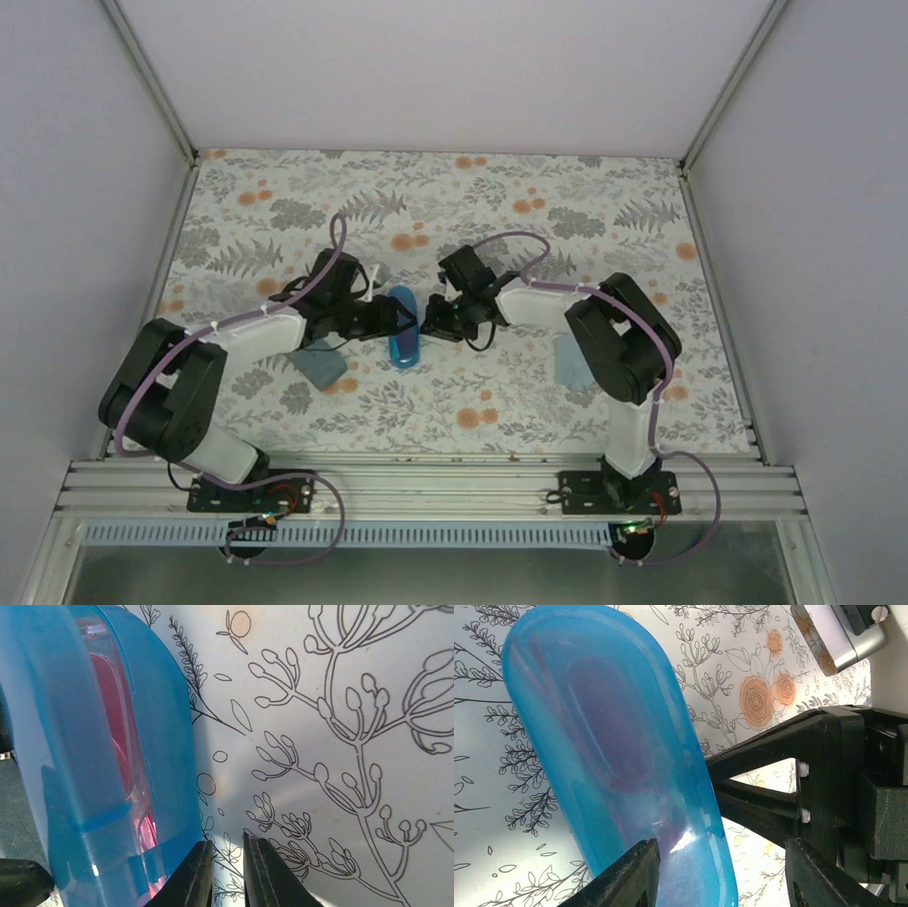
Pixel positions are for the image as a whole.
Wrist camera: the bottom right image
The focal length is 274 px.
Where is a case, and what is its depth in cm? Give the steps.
Position in the image: (656, 793)
Edge pixels: (556, 793), (694, 730)
Apparent span = √((694 - 556)² + (793 - 730)²) = 152 px
True span ≈ 6.3 cm
Distance = focal length × true span / apparent span = 274 × 6.3 / 152 = 11.4 cm
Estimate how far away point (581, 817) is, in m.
0.11
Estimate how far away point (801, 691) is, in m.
0.25
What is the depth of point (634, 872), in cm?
7.1
